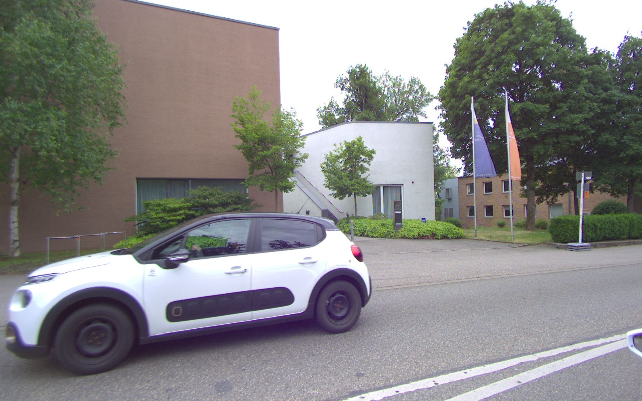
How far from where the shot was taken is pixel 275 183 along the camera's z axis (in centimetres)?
1379

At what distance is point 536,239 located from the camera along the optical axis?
1527 cm

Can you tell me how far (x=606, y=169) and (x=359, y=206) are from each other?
1432cm

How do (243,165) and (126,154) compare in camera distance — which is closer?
(126,154)

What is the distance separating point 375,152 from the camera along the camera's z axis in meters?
22.9

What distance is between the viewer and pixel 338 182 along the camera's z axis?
18.4 metres

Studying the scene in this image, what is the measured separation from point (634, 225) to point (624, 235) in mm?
652

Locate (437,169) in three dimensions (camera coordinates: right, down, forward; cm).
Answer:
(1470, -415, 4251)

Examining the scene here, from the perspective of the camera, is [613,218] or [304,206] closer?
[613,218]

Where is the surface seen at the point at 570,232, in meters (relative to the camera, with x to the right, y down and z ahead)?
(10.46, 1.18, 13.91)

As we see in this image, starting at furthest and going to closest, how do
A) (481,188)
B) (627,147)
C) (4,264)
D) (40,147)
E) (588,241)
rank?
(481,188) > (627,147) > (588,241) > (4,264) > (40,147)

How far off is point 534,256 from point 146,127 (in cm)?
1579

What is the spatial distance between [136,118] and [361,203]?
14.1m

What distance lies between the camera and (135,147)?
1388 cm

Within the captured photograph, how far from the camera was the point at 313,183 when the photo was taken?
25.6m

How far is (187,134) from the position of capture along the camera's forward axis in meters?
14.7

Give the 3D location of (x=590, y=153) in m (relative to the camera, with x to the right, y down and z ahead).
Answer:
(16.06, -2.86, 19.79)

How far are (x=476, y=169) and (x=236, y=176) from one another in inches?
483

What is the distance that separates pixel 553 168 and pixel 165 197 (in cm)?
2730

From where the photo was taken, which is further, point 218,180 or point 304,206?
point 304,206

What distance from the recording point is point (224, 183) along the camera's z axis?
15.8 metres

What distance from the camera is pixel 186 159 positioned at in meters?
14.7

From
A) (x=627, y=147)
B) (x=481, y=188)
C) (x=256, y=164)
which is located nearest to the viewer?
(x=256, y=164)
